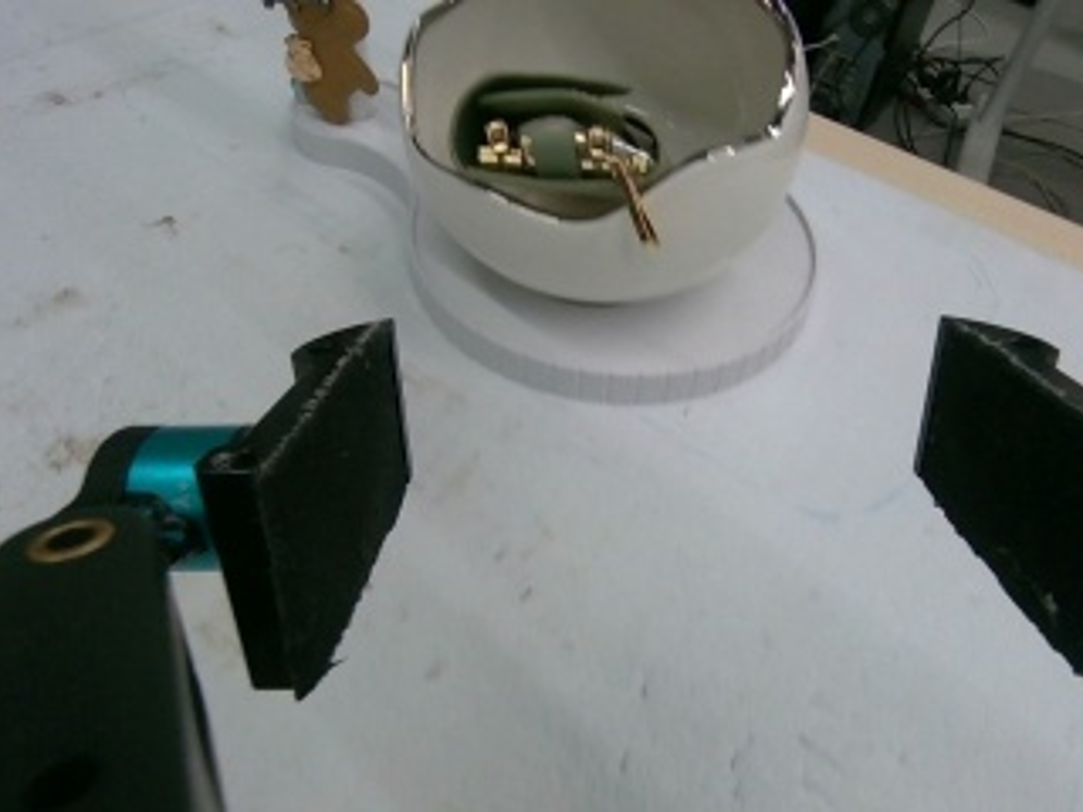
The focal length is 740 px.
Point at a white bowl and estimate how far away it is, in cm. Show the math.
Location: (702, 55)
Endpoints: (407, 152), (800, 152)
Size in the image = 800 - 407 = 393 px
Physical size ~ 11.9 cm
Distance = focal length * physical size / size in the image = 740 * 11.9 / 393 = 22.4 cm
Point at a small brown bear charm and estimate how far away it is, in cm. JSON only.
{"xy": [340, 62], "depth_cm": 31.1}
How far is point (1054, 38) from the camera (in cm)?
184.6
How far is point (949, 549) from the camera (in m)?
0.232
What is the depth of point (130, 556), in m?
0.064
